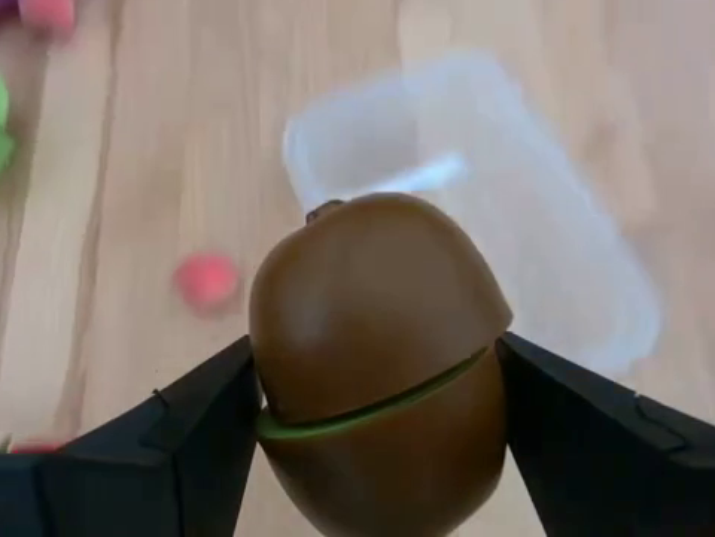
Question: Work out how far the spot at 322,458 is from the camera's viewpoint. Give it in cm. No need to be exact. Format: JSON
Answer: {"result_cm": 8}

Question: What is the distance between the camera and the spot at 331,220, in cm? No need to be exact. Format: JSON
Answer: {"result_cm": 9}

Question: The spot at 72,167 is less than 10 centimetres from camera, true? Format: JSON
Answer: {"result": false}

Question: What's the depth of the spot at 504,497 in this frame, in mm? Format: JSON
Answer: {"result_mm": 236}

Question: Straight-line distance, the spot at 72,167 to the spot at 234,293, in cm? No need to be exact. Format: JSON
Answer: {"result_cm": 13}

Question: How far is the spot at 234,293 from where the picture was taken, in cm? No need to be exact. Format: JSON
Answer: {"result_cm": 26}

